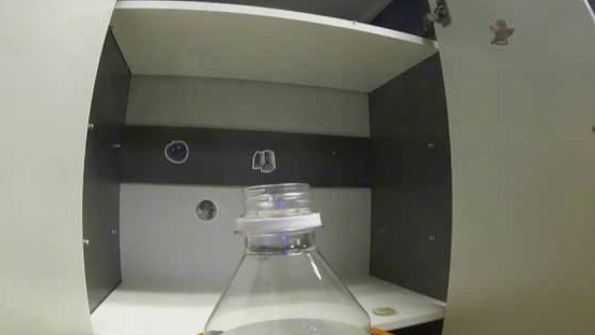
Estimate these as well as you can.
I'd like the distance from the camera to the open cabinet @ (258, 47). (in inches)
The depth is 20.2 inches.
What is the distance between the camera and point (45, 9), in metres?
About 0.185 metres from the camera.
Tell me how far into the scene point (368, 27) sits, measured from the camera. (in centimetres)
Roughly 45.8 centimetres from the viewpoint.
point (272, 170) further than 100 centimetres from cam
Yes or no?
No
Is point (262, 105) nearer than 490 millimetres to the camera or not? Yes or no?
No
